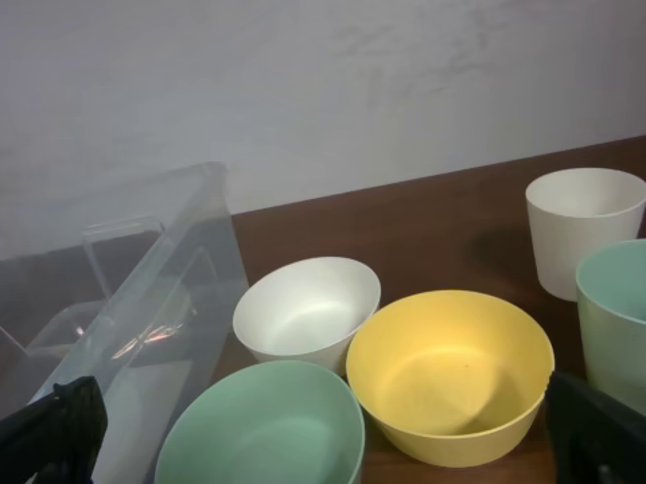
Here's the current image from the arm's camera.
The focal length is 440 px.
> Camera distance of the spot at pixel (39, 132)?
about 0.614 m
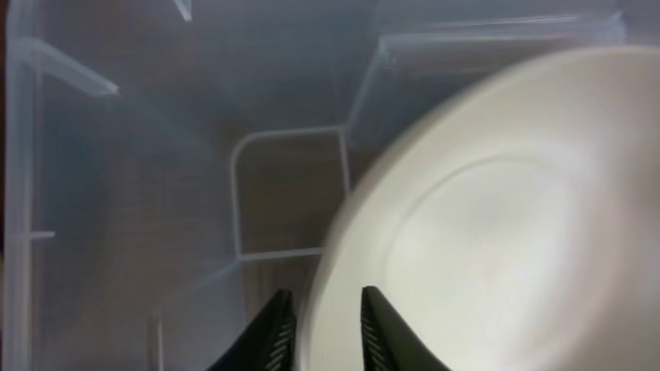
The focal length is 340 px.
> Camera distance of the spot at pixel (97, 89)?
about 0.216 m
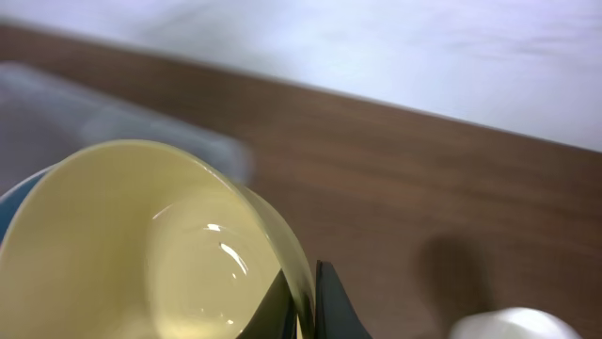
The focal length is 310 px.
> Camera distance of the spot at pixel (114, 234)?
about 0.133 m
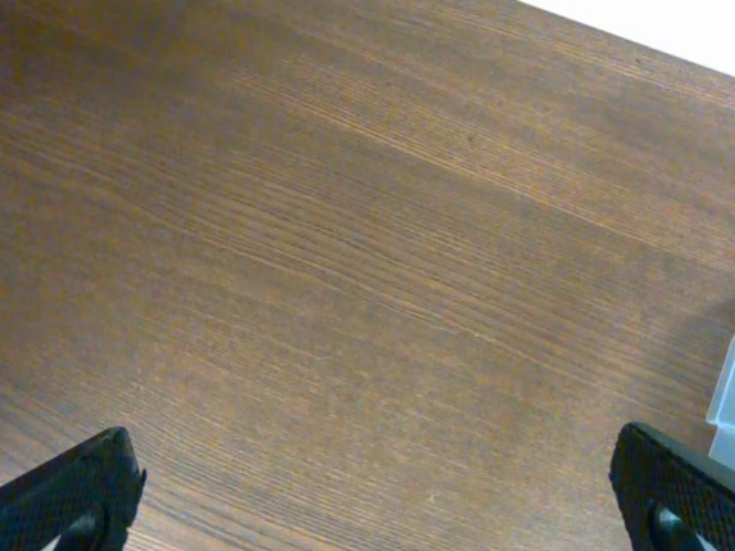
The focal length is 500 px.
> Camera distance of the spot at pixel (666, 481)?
about 0.077 m
